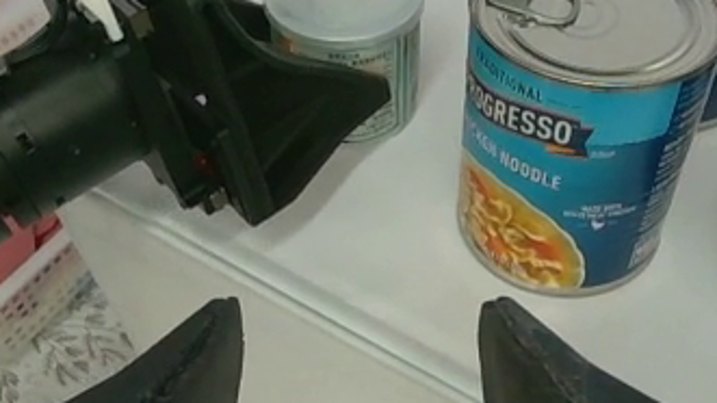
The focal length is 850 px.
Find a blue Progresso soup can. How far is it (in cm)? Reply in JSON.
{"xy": [601, 29], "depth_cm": 27.6}
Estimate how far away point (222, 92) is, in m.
0.285
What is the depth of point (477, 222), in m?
0.332
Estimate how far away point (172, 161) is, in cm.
30.9
